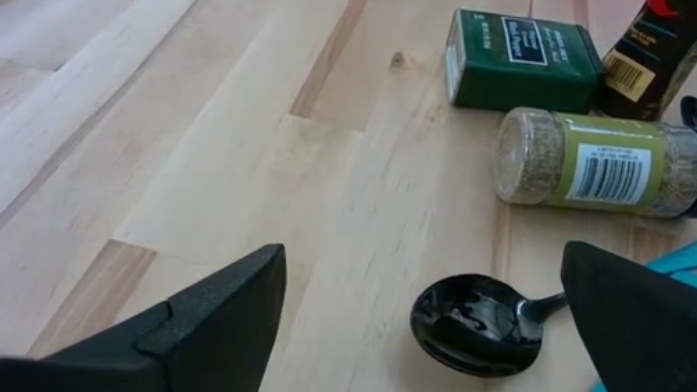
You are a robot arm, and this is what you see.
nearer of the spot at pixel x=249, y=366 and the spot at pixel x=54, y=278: the spot at pixel x=249, y=366
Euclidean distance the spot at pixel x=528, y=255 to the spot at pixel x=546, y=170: 4.1 centimetres
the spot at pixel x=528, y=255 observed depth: 20.2 centimetres
